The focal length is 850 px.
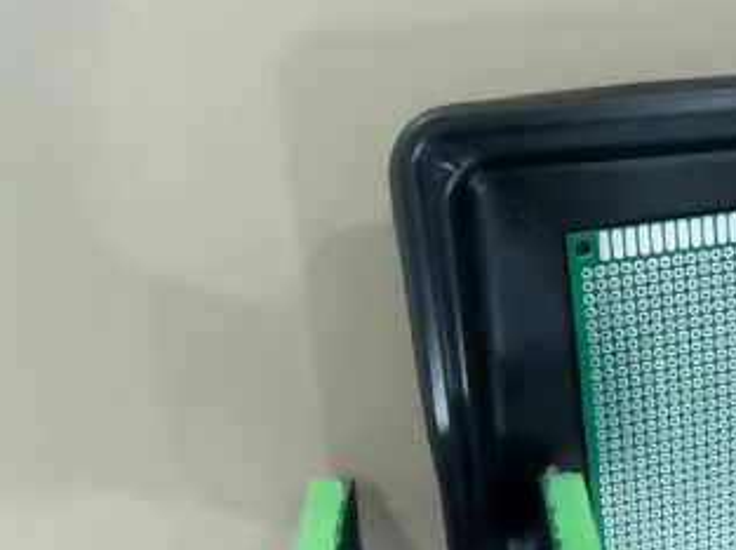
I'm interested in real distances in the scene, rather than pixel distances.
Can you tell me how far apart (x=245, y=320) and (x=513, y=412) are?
0.178 ft

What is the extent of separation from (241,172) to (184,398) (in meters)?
0.046

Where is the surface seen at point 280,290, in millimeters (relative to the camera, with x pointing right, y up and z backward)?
(-16, -3, -158)

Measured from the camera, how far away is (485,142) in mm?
124

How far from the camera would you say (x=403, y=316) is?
158mm

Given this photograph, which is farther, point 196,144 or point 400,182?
point 196,144

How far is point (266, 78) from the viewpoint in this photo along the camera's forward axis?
0.149m

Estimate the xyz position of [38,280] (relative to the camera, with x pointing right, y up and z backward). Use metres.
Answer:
(-0.066, -0.001, -0.161)

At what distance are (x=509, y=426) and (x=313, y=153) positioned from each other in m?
0.064

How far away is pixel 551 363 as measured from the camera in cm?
15.7

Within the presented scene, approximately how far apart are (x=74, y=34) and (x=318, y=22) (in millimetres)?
47

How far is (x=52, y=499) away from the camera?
17.3 cm

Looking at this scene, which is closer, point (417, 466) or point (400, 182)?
point (400, 182)

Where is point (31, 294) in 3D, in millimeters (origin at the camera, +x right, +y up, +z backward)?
(-68, -4, -162)

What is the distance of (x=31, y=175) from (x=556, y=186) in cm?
10.0

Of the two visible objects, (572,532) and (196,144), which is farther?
(196,144)

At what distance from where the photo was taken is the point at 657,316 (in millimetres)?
154

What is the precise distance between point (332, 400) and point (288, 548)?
0.036 meters

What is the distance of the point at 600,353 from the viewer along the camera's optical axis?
0.514 ft

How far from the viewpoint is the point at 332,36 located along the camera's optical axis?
0.479 feet

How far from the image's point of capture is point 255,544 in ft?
0.564
